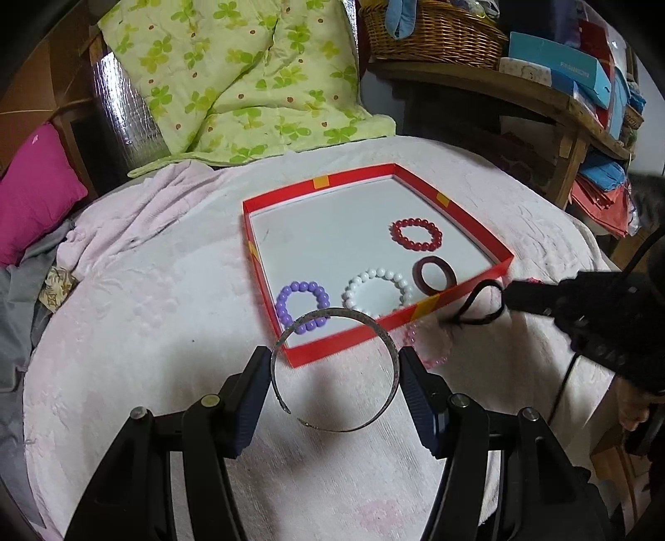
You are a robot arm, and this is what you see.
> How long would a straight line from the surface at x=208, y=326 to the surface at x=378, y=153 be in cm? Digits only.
51.3
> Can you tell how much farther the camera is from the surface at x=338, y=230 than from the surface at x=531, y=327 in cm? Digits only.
11.4
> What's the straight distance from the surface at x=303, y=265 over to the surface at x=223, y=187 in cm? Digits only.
35.2
